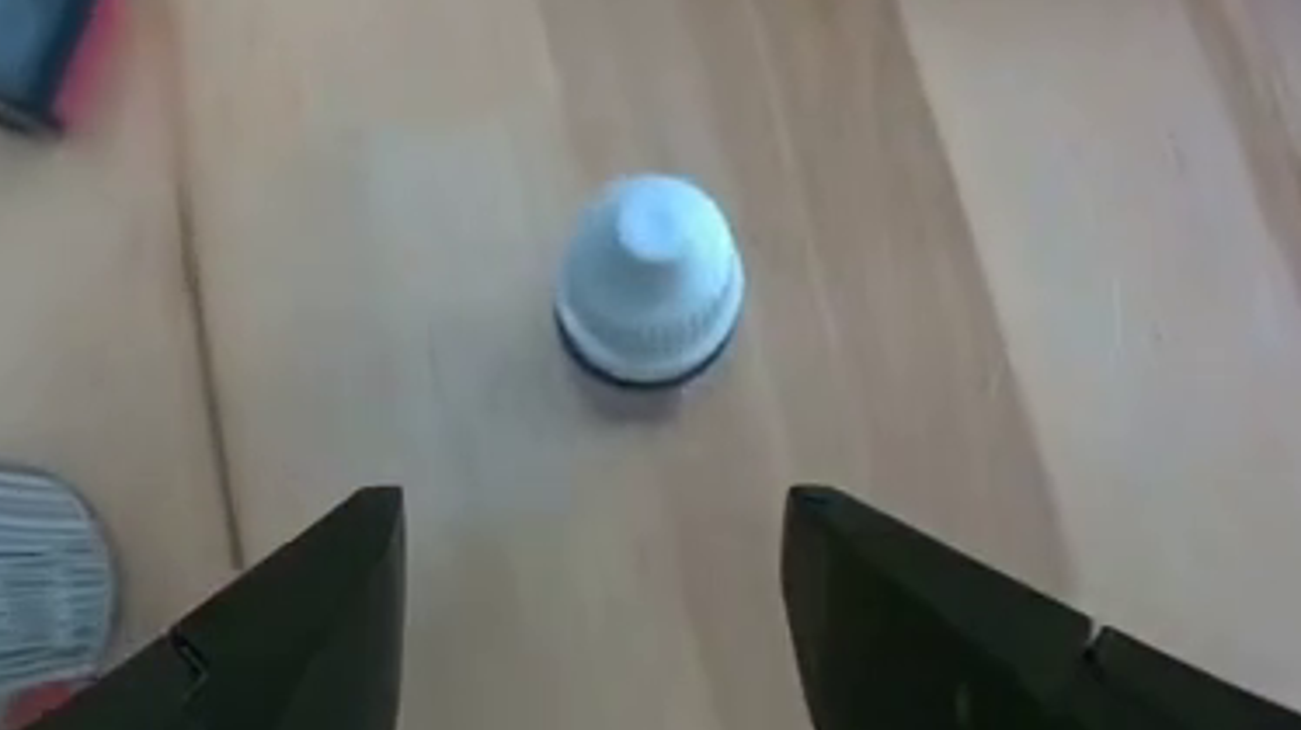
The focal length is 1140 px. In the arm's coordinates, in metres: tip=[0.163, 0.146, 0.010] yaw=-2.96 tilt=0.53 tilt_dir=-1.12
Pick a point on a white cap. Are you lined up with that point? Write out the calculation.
White cap: pixel (648, 293)
Where the gripper would land: (633, 544)
Gap right in the picture ≈ 0.003 m
Gap up in the picture ≈ 0.023 m
Picture right, in the arm's axes = (cos(yaw), sin(yaw)) = (cos(-2.96), sin(-2.96)) = (-0.984, -0.181)
Picture up, in the arm's axes = (-sin(yaw), cos(yaw)) = (0.181, -0.984)
Move = gap right × picture right + gap up × picture up = 0.003 × (-0.984, -0.181) + 0.023 × (0.181, -0.984) = (0.001, -0.023) m
Target = tip + move = (0.163, 0.146) + (0.001, -0.023) = (0.164, 0.123) m
Length of the move = √(0.001² + (-0.023)²) = 0.023 m
Lined up (within 0.02 m)? 0.023 ≥ 0.02, so no
